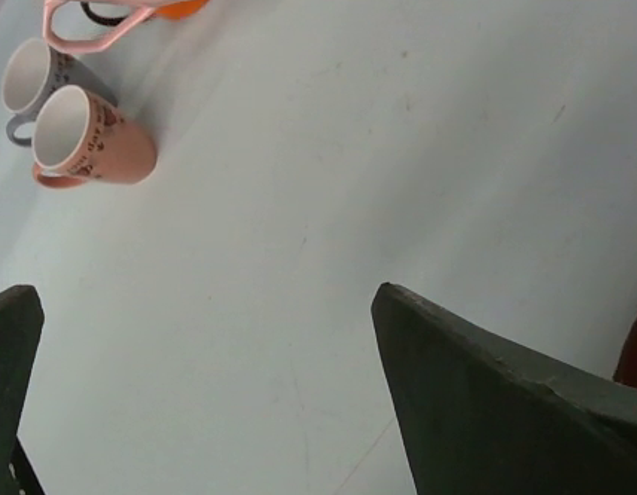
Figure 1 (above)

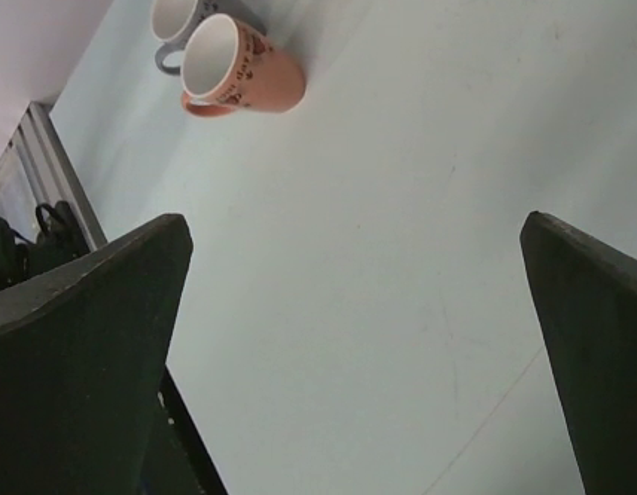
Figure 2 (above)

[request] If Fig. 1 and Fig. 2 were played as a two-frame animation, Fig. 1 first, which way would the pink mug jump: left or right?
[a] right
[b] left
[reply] a
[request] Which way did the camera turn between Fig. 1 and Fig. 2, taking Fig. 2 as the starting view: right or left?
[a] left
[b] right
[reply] b
